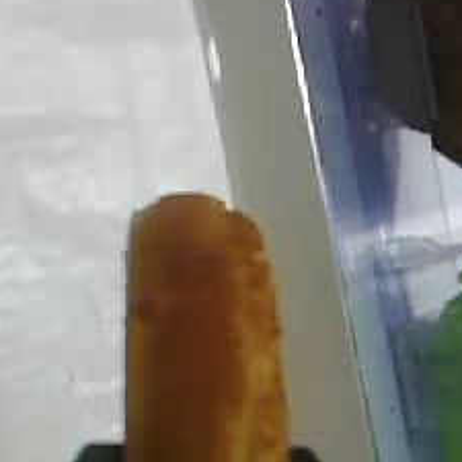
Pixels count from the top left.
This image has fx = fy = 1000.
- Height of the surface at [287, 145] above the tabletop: 1.8 centimetres
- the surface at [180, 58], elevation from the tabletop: 0.0 centimetres
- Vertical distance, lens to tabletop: 21.4 centimetres
